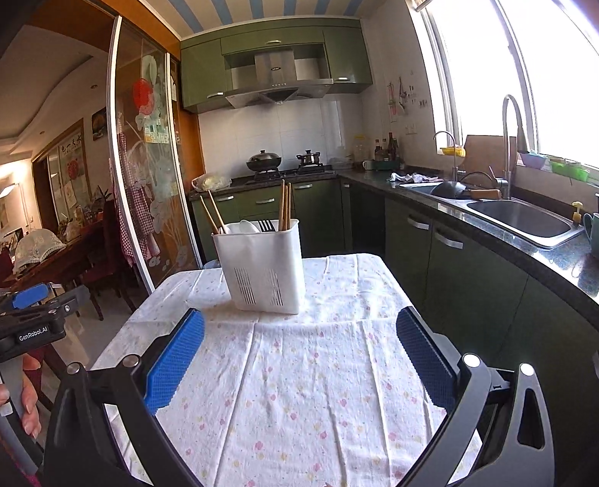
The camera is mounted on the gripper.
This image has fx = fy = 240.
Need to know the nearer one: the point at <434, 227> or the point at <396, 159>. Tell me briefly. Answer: The point at <434, 227>.
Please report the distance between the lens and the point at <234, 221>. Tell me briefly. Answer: Estimated at 1.97 metres.
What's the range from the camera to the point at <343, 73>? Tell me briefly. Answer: The point at <343, 73> sits about 1.72 metres away.
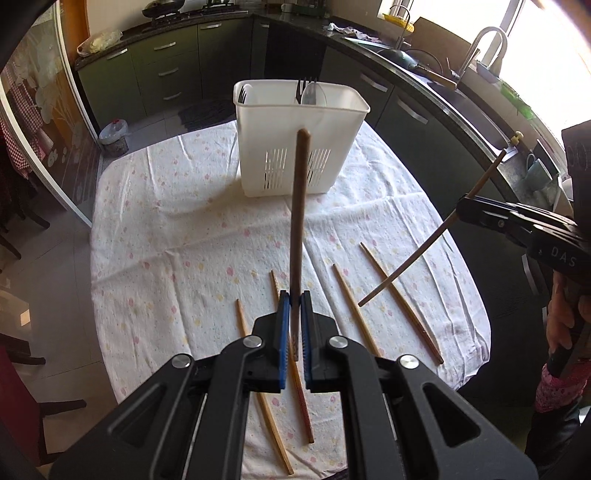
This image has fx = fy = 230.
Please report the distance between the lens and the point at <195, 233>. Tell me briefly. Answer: Estimated at 0.29 metres.
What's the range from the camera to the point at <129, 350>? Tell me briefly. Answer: The point at <129, 350> sits about 0.21 metres away.
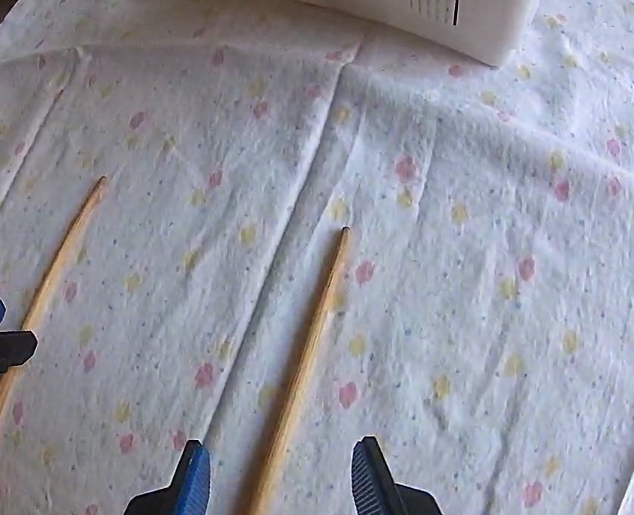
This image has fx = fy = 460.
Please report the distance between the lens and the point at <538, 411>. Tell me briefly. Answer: Estimated at 0.16 metres.
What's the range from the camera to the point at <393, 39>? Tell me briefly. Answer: The point at <393, 39> sits about 0.22 metres away.
